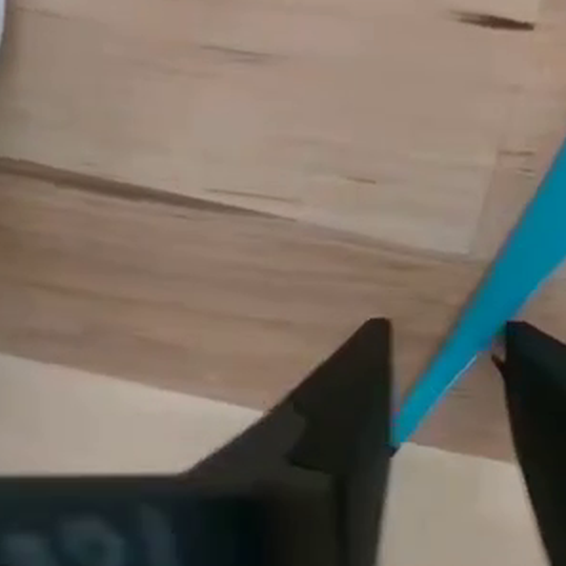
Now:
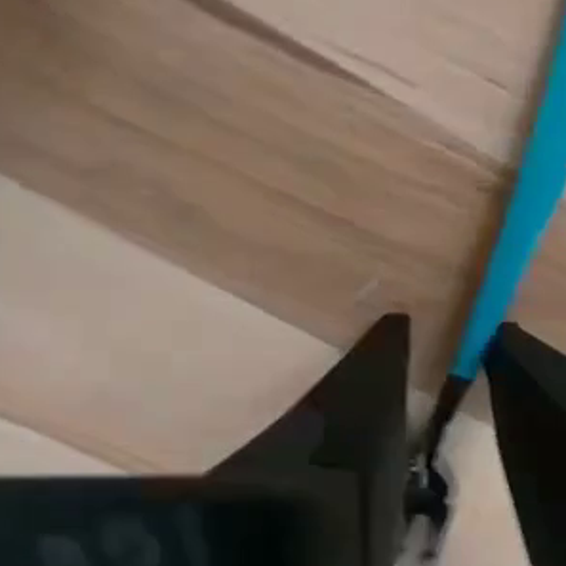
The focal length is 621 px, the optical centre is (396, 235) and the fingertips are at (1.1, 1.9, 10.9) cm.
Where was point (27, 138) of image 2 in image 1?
[26, 324]
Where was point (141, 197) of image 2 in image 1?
[124, 346]
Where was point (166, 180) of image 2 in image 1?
[136, 328]
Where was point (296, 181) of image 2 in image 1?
[236, 301]
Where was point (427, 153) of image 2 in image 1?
[332, 251]
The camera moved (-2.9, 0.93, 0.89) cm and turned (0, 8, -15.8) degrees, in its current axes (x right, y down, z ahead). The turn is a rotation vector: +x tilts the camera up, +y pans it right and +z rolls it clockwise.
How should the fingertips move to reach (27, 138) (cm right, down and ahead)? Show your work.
Same point in image 1: (26, 324)
Lens distortion: small
With the camera's turn undone = (26, 324) rotated by (0, -8, 15.8) degrees = (-114, 206)
Parallax in x = -114 - 27 = -141 px
Pixels from centre = -114 - 396 = -510 px
Depth = (focal length · move right - pixels from centre · move ahead) / parallax = (621 · (-2.9) - (-510) · 0.89) / (-141) = (-1800.9 - (-453.9)) / (-141) = -1347 / (-141) = 9.6 cm
Right of the camera = (x - centre x) · depth / focal length = (27 - 396) · 9.6 / 621 = -5.7 cm
Down from the camera = (y - centre y) · depth / focal length = (138 - 235) · 9.6 / 621 = -1.5 cm
Offset = (right, down, depth) - fingertips = (-5.7, -1.5, 9.6) - (1.1, 1.9, 10.9) = (-6.8, -3.4, -1.3) cm
Between the fingers? no
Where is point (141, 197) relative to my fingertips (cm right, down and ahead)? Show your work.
Same point in image 1: (124, 346)
Lens distortion: small
With the camera's turn undone = (124, 346) rotated by (0, -8, 15.8) degrees = (-8, 258)
Parallax in x = -8 - 141 = -149 px
Pixels from centre = -8 - 396 = -404 px
Depth = (focal length · move right - pixels from centre · move ahead) / parallax = (621 · (-2.9) - (-404) · 0.89) / (-149) = (-1800.9 - (-359.56)) / (-149) = -1441.34 / (-149) = 9.7 cm
Right of the camera = (x - centre x) · depth / focal length = (141 - 396) · 9.7 / 621 = -4.0 cm
Down from the camera = (y - centre y) · depth / focal length = (197 - 235) · 9.7 / 621 = -0.6 cm
Offset = (right, down, depth) - fingertips = (-4.0, -0.6, 9.7) - (1.1, 1.9, 10.9) = (-5.1, -2.5, -1.2) cm
Between the fingers? no
